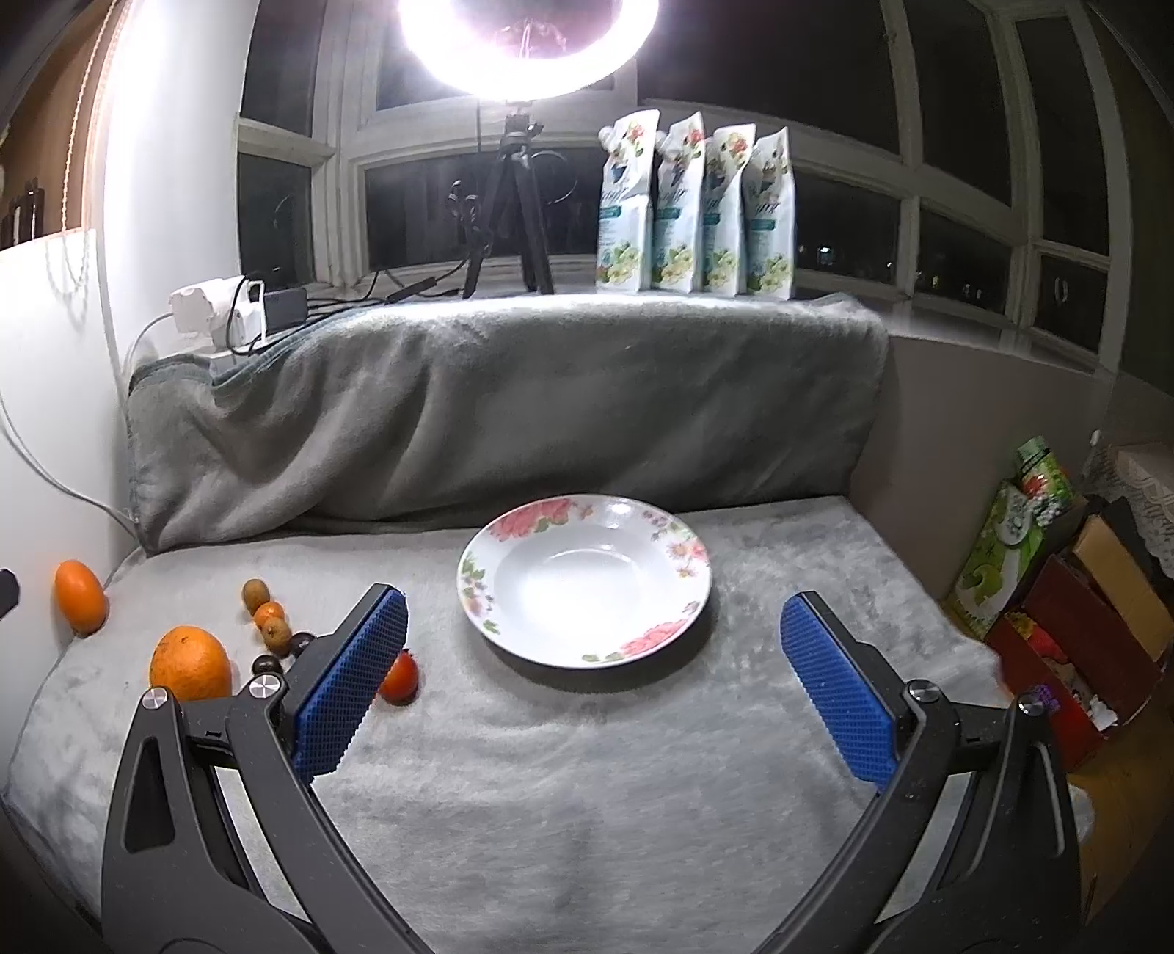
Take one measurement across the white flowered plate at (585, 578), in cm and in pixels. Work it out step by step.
Actual size ~ 18.0 cm
Edges: (456, 582), (712, 582)
Apparent size = 712 - 456 = 256 px
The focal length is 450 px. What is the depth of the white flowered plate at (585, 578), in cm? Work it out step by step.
Distance from the camera = focal length * actual size / apparent size = 450 * 18.0 / 256 = 31.6 cm
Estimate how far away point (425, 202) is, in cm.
95.4
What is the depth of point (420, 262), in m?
1.03
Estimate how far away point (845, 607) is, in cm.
30.0
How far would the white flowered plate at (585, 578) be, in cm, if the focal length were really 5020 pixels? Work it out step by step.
Distance from the camera = focal length * actual size / apparent size = 5020 * 18.0 / 256 = 353.0 cm
